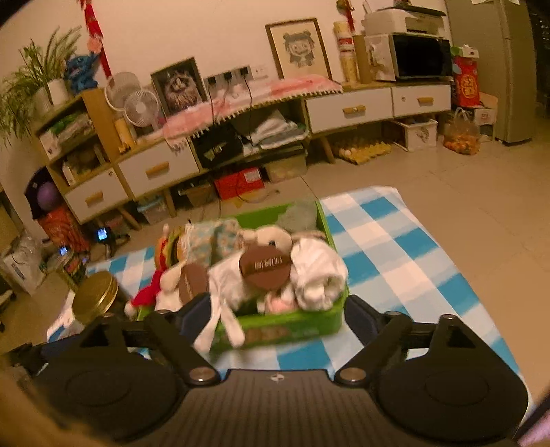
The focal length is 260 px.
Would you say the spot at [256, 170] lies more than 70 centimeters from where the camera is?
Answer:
Yes
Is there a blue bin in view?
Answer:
No
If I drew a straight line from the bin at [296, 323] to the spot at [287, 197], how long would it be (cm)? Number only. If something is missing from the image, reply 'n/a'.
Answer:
93.3
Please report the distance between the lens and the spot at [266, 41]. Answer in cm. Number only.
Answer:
103.9
